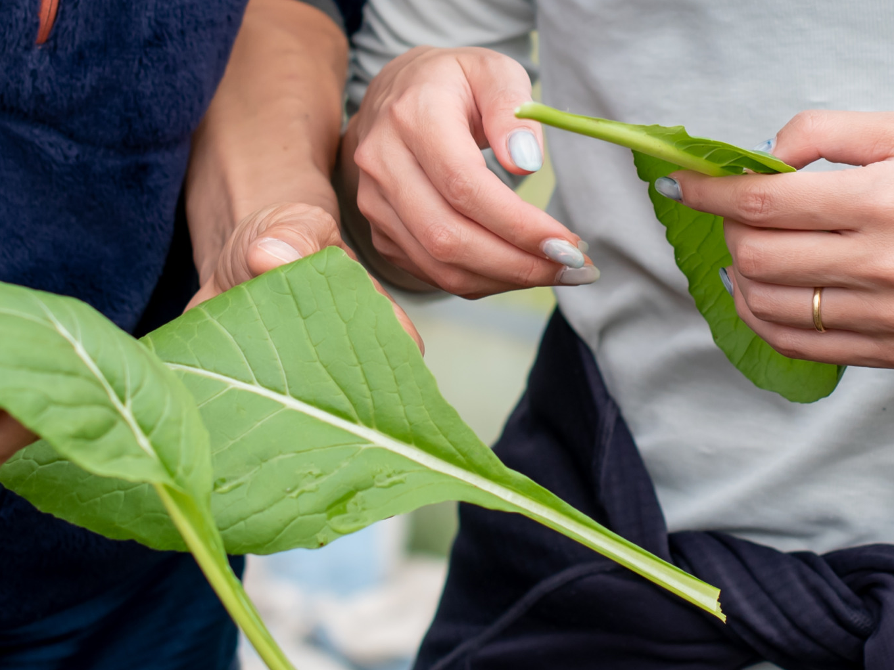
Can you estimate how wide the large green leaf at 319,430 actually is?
12.6 cm

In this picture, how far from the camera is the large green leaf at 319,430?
69.6 cm

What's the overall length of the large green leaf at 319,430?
30.2 cm

